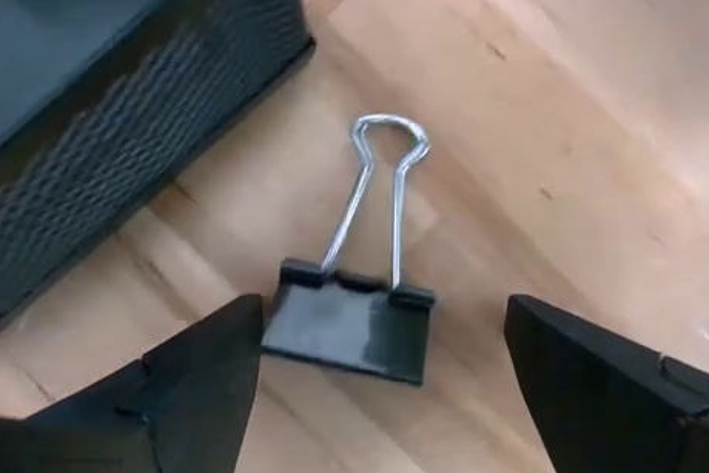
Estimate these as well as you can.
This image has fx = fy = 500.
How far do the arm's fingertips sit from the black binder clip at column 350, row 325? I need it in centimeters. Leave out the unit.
1.0

